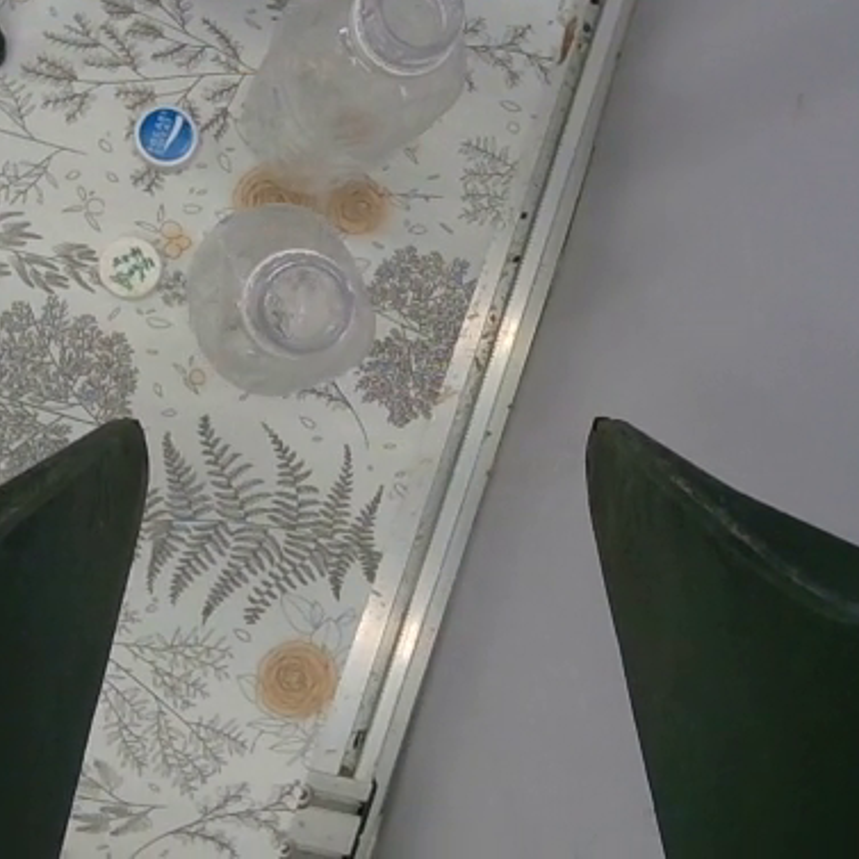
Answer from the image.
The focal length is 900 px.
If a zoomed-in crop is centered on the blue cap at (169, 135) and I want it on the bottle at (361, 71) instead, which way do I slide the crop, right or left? Right
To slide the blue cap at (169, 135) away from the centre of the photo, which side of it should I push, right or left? Right
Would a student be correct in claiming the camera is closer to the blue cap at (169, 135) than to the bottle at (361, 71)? No
